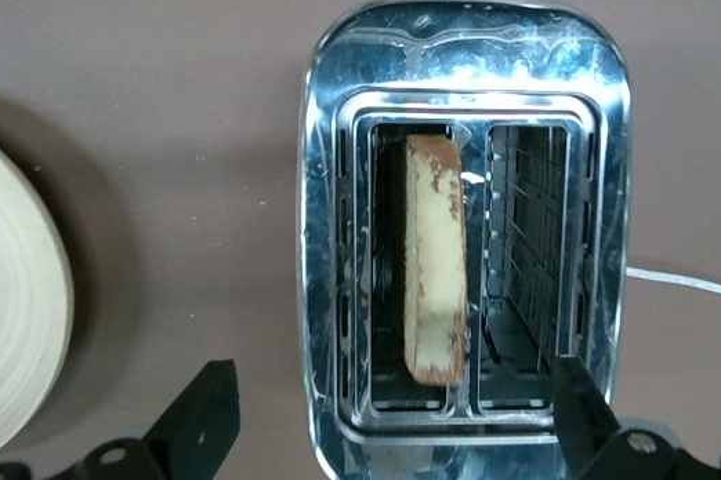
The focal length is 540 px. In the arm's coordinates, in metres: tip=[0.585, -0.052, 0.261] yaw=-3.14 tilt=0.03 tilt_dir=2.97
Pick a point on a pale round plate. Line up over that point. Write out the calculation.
Pale round plate: pixel (28, 264)
Spot straight below the gripper: (400, 298)
Error right in the image ≈ -0.273 m
Error up in the image ≈ -0.029 m (as if seen from straight overhead; perspective puts the point's pixel above the landing spot)
Image right, in the arm's axes = (cos(yaw), sin(yaw)) = (cos(-3.14), sin(-3.14)) = (-1.000, -0.002)
Image up, in the arm's axes = (-sin(yaw), cos(yaw)) = (0.002, -1.000)
Move = error right × image right + error up × image up = -0.273 × (-1.000, -0.002) + (-0.029) × (0.002, -1.000) = (0.273, 0.030) m
New position = tip + move = (0.585, -0.052) + (0.273, 0.030) = (0.858, -0.022) m
Length of the move = √(0.273² + 0.030²) = 0.275 m
Lined up to begin with (within 0.02 m)? 0.275 ≥ 0.02, so no
